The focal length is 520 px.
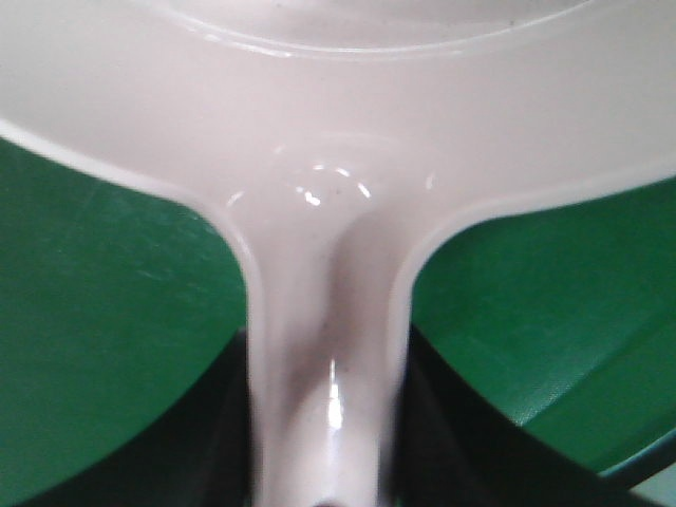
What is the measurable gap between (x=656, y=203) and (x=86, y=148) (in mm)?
153

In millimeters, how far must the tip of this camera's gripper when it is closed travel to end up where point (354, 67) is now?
69

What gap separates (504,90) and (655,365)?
0.426 ft

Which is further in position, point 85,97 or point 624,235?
point 624,235

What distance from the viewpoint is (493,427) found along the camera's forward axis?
0.075 m

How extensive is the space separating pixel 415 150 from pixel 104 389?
17.7 centimetres

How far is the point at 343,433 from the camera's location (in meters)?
0.097

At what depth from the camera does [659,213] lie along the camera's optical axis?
0.155 meters

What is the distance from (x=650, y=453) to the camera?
0.651 ft

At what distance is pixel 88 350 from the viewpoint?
20.9cm

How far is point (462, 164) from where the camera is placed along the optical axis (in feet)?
0.358

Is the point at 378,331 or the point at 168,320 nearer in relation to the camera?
the point at 378,331

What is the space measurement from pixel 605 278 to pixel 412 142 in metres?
0.096

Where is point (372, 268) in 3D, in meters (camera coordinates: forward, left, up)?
(0.104, -0.010, -0.008)

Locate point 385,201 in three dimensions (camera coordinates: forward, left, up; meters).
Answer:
(0.107, -0.013, 0.006)

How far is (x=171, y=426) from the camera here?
7.7cm

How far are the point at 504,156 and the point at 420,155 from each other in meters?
0.017

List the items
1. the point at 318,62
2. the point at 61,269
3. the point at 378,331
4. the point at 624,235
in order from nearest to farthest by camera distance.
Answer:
the point at 378,331
the point at 318,62
the point at 624,235
the point at 61,269

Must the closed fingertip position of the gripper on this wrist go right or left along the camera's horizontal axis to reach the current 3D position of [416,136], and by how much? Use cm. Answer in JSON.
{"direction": "right", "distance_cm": 2.0}

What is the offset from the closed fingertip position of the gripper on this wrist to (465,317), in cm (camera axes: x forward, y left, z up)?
(6.1, -4.9, 0.0)

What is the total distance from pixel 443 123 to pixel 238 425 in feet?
0.238

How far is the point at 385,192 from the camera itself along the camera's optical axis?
0.354ft

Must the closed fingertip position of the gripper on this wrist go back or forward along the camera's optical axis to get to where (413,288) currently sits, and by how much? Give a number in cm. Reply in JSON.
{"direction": "forward", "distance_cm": 5.6}

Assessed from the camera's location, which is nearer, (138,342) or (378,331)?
(378,331)

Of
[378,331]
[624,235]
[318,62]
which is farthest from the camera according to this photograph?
[624,235]

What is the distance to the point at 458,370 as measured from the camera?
0.627 feet

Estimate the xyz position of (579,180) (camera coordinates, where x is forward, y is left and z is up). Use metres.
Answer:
(0.119, -0.058, 0.012)
